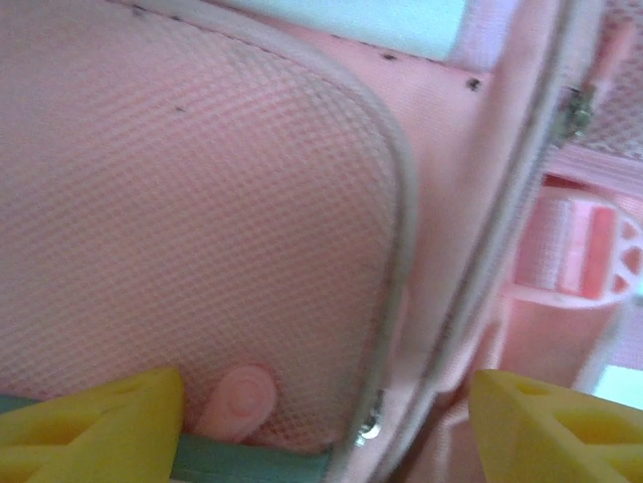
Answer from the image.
How far is the spot at (x=236, y=417) from where the picture was taken?
92 millimeters
Work out how far the spot at (x=54, y=155) is from the camera's viewpoint.
86 millimeters
Say how far the spot at (x=84, y=120) is from the spot at (x=418, y=372).
101 millimeters
What's the depth to the spot at (x=418, y=372)?
106 millimeters
Please compute the straight-line distance between the spot at (x=121, y=371) and the spot at (x=54, y=155).
50 millimeters
